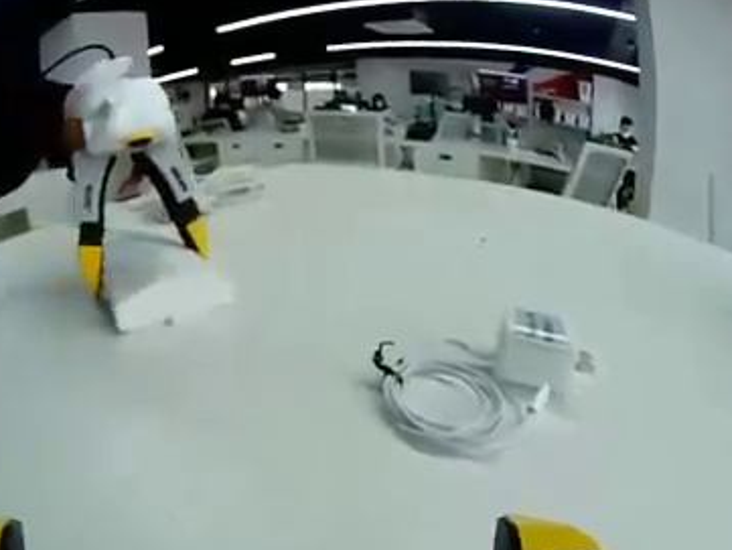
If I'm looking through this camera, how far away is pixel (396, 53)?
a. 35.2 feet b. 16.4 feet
b. 16.4 feet
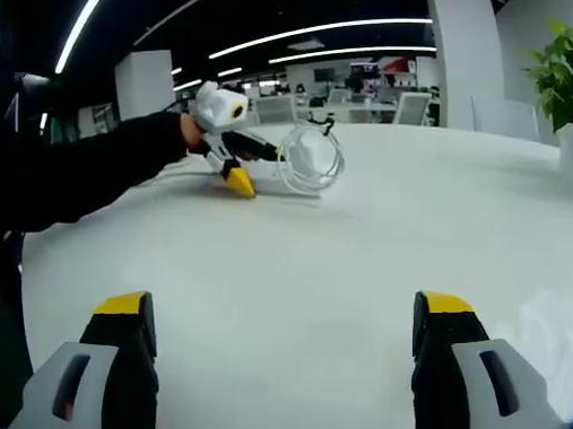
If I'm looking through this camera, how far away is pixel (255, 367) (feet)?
0.4 feet
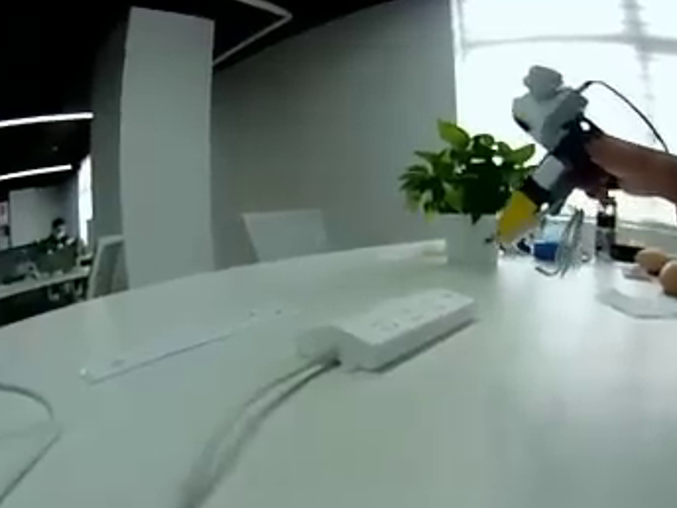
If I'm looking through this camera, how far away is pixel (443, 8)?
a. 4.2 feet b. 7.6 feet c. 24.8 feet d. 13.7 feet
b. 7.6 feet
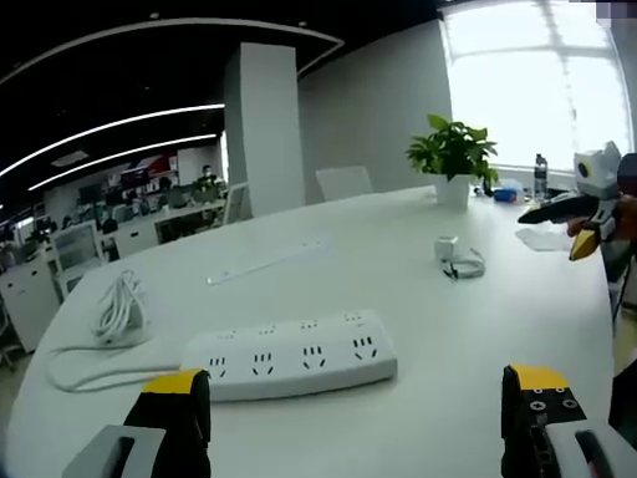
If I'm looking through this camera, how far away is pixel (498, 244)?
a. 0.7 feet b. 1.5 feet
b. 1.5 feet
